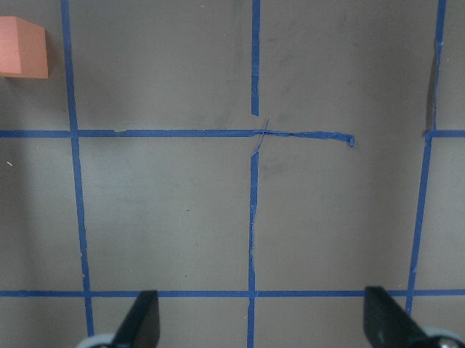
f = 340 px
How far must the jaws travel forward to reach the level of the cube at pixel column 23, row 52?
0.248 meters
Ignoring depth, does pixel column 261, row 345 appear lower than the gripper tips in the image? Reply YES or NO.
YES
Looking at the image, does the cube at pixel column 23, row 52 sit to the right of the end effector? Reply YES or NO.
NO
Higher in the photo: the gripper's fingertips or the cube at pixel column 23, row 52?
the cube at pixel column 23, row 52
